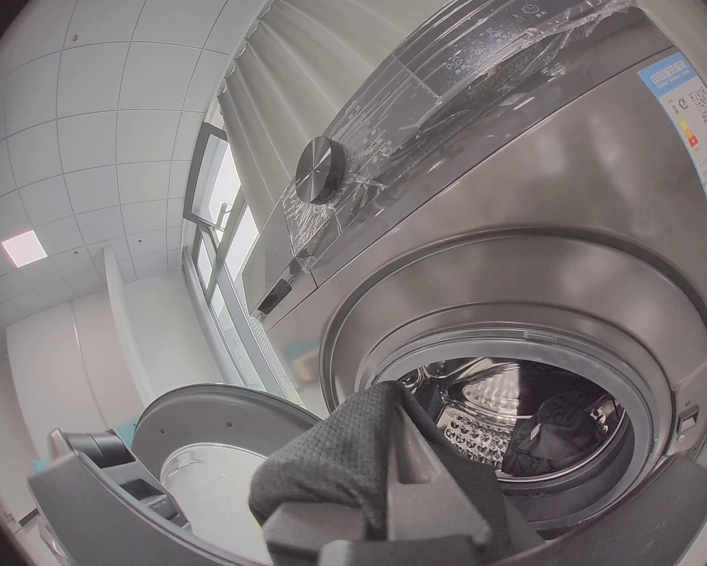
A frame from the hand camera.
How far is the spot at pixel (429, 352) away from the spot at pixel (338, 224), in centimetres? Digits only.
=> 13
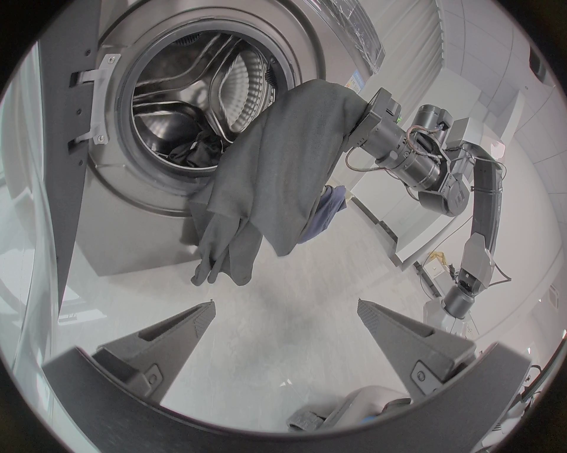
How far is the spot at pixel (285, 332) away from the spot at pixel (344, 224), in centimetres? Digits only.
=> 120
